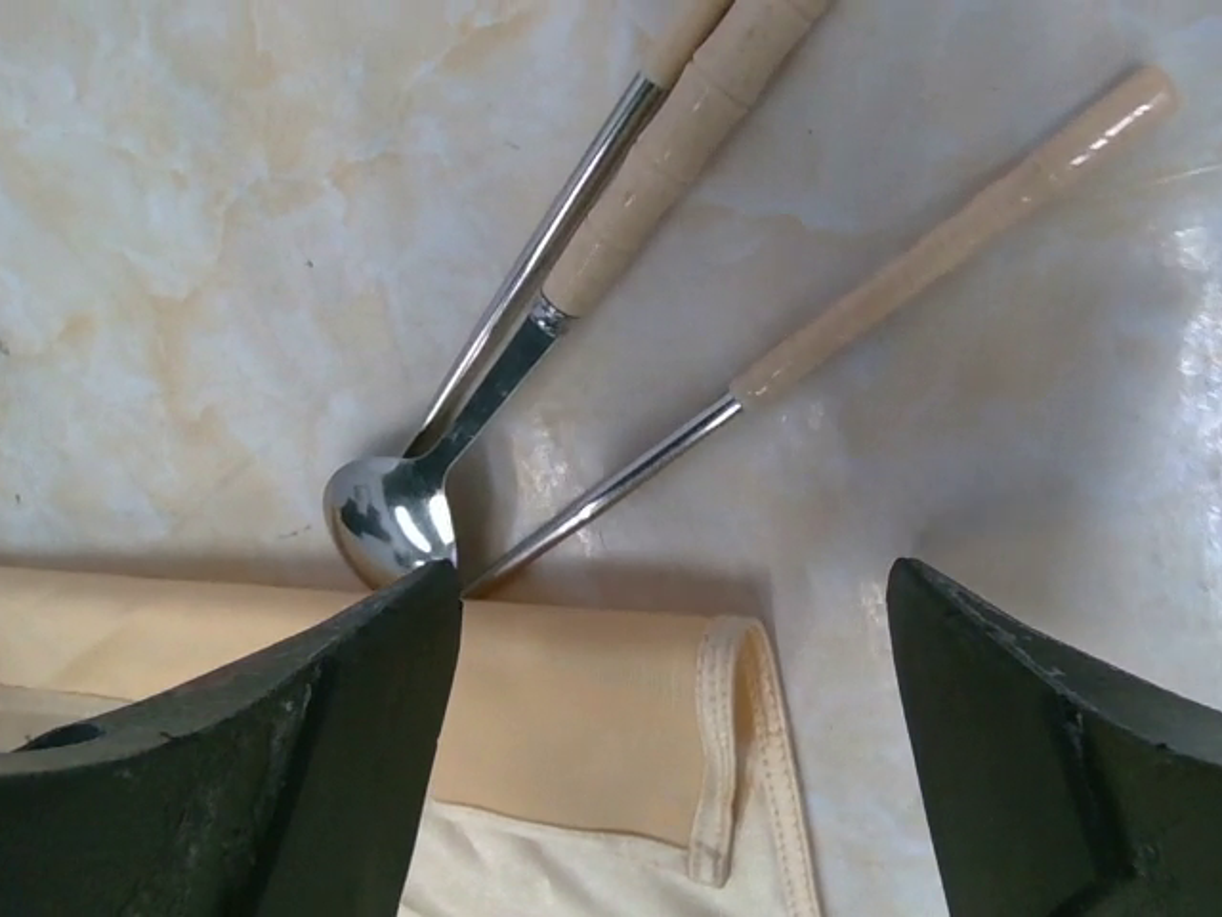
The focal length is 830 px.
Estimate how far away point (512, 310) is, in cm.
16.4
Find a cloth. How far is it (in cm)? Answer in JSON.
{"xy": [613, 807], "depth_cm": 18.9}
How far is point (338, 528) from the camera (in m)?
0.193
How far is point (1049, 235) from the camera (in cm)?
12.8
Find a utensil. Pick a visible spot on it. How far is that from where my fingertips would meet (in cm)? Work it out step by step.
Where the fingertips would meet: at (673, 578), depth ≈ 14.9 cm
Utensil: at (1137, 106), depth ≈ 11.9 cm
Forward = object depth − fingertip depth = 11.9 − 14.9 = -3.0 cm
Right of the fingertips ≈ 6.8 cm
Down from the fingertips ≈ -7.3 cm
Distance = √(forward² + right² + down²) = √((-3.0)² + 6.8² + (-7.3)²) = 10.4 cm
